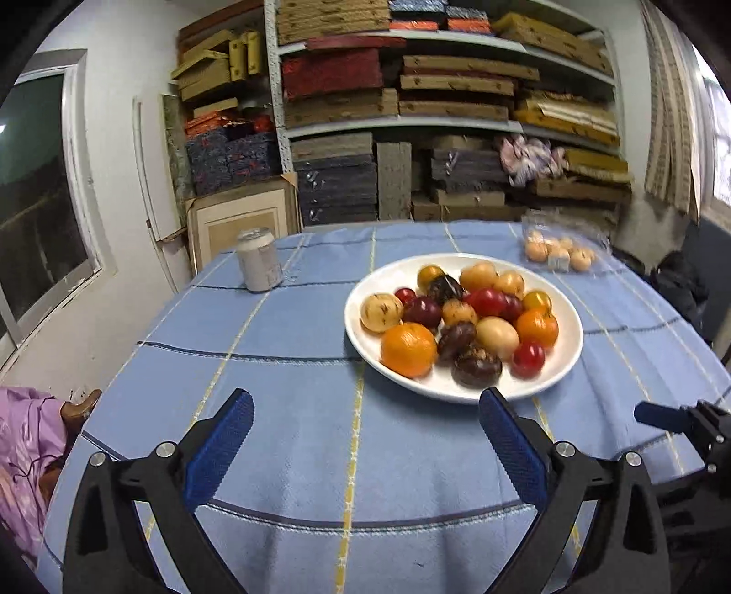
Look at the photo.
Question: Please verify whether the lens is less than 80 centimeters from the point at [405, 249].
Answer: yes

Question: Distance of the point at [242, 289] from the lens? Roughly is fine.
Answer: 43 centimeters from the camera.

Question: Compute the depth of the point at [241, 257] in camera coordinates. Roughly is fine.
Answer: It's about 39 centimeters away.

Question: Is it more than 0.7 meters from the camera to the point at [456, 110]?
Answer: yes

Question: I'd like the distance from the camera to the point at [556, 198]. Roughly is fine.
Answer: Its depth is about 109 centimeters.

